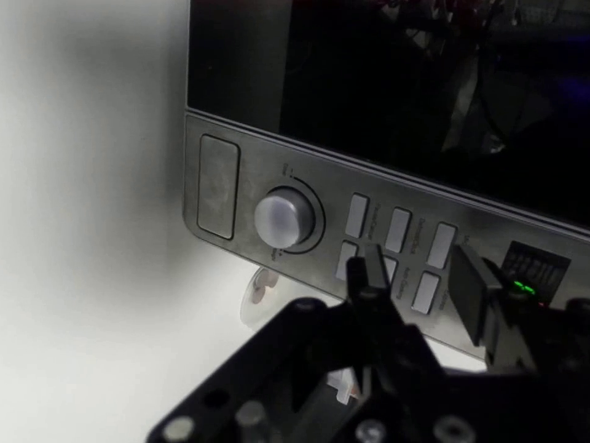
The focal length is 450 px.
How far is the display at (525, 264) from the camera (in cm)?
18.4
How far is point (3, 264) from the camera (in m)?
0.197
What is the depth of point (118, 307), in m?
0.272
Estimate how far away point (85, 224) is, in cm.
22.9
